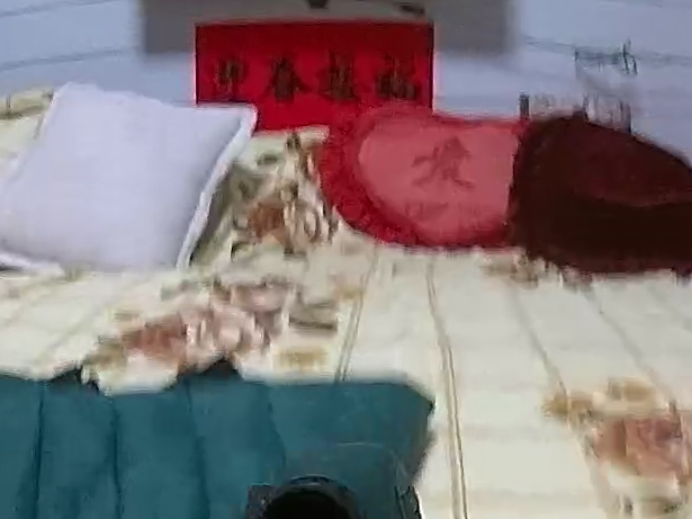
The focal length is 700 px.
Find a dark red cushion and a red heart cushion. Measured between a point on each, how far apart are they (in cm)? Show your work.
Dark red cushion: pixel (610, 207), depth ≈ 121.0 cm
Red heart cushion: pixel (431, 185), depth ≈ 124.2 cm
Difference in the image plane ≈ 34.6 cm
Depth difference = 124.2 - 121.0 = 3.2 cm
Total distance = √(difference in the image plane² + depth difference²) = √(34.6² + 3.2²) = 34.7 cm
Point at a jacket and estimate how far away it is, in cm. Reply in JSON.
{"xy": [99, 465], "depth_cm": 34.4}
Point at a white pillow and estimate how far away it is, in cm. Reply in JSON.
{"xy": [105, 179], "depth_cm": 106.2}
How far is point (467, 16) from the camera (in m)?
1.261
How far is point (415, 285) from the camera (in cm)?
91.3
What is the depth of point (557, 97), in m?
1.297
